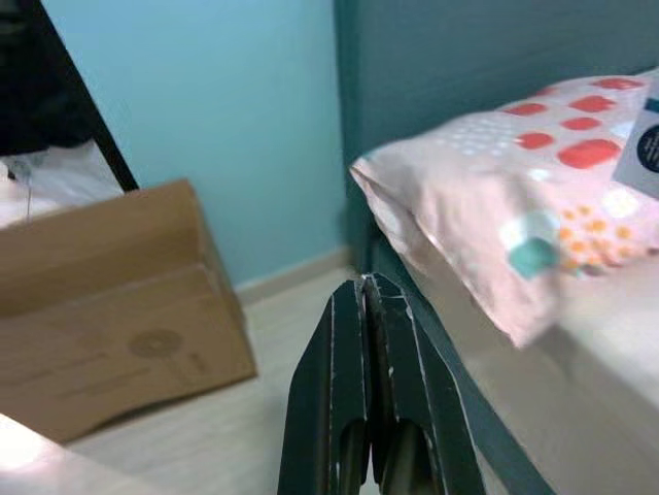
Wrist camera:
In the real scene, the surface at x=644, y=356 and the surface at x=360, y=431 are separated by 52.0 cm, point to point.
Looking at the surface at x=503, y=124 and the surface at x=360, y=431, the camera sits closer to the surface at x=360, y=431.
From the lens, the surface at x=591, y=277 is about 49.1 cm away.
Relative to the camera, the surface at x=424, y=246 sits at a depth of 58.3 cm.
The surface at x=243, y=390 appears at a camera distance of 91.0 cm.
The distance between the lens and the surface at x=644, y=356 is 45.2 cm.
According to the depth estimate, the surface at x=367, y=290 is 9.3 cm from the camera.
